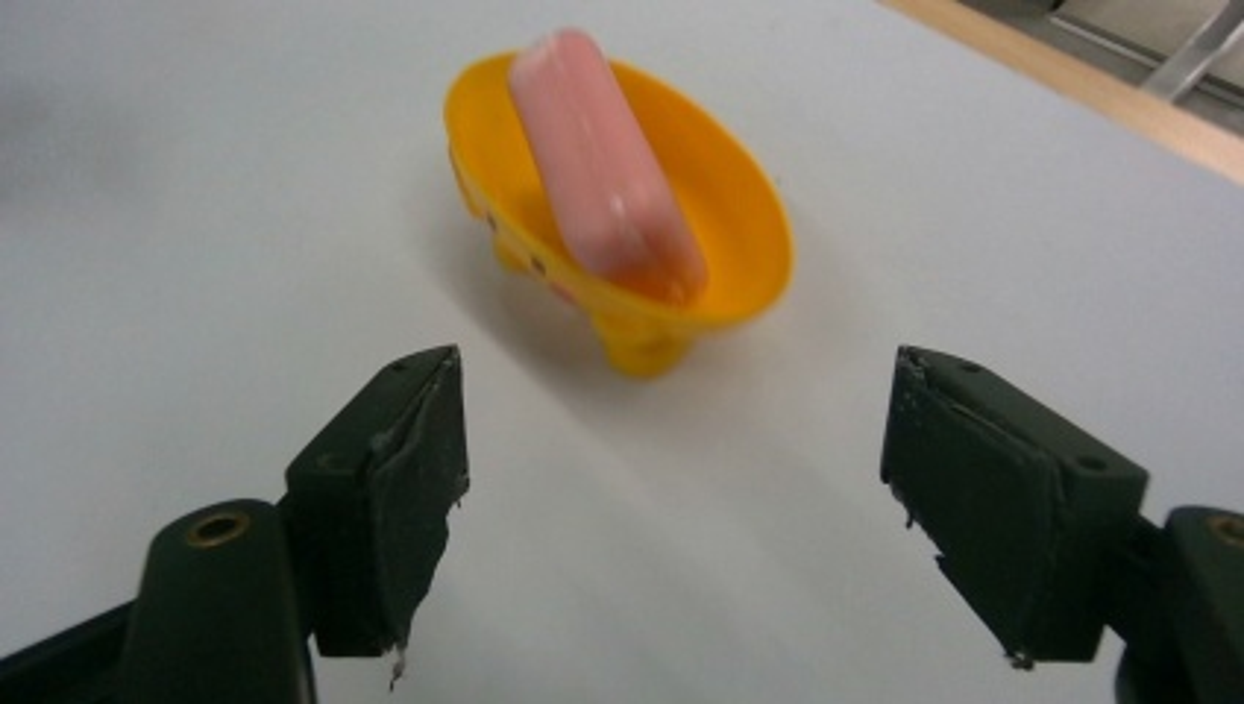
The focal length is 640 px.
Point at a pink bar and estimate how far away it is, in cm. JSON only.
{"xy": [629, 239], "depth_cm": 15.7}
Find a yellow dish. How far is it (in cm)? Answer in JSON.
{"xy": [711, 162], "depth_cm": 20.2}
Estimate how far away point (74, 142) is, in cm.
27.5
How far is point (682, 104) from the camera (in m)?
0.201
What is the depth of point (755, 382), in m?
0.214
